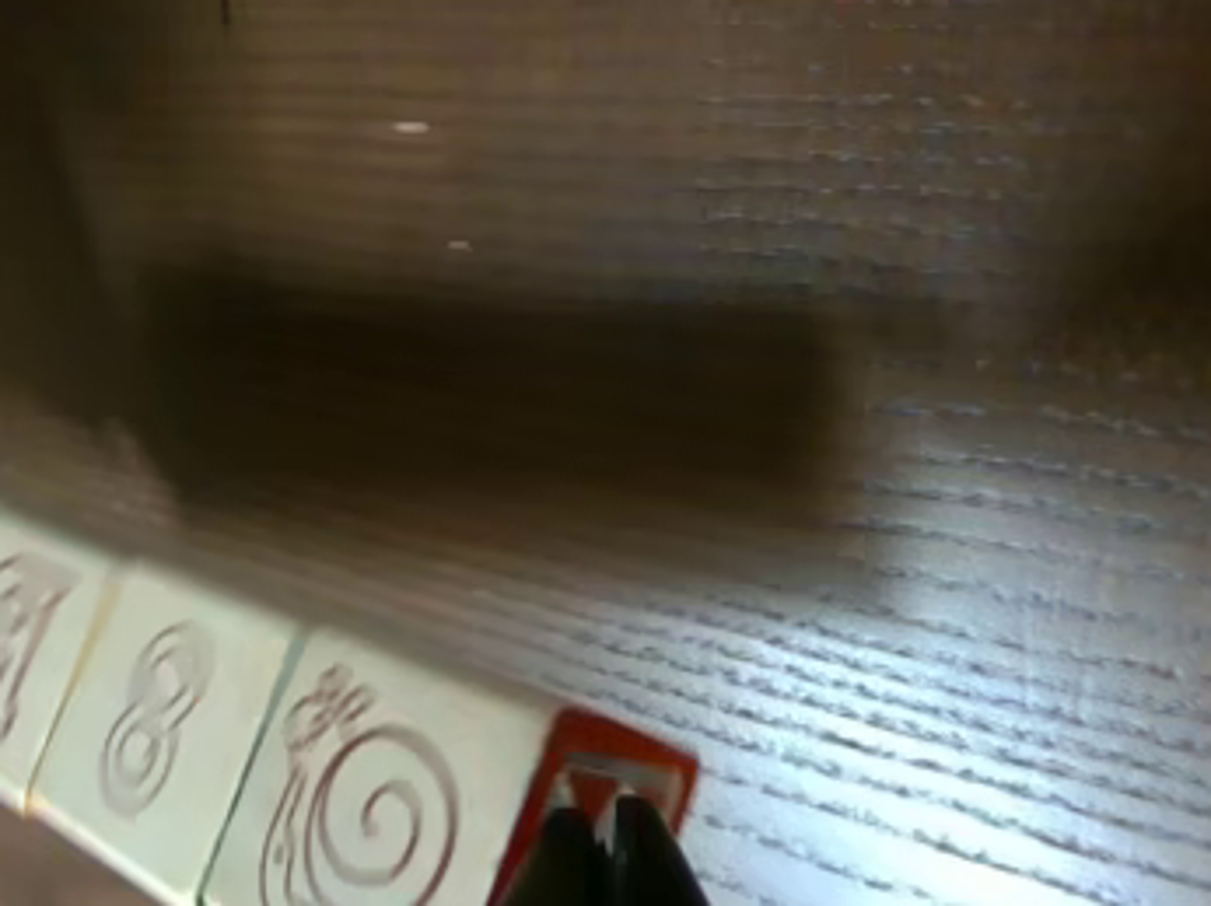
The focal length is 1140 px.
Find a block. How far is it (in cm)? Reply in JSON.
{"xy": [138, 785], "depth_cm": 12.3}
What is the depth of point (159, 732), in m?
0.125
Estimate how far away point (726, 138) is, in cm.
13.9
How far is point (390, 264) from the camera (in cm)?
16.6
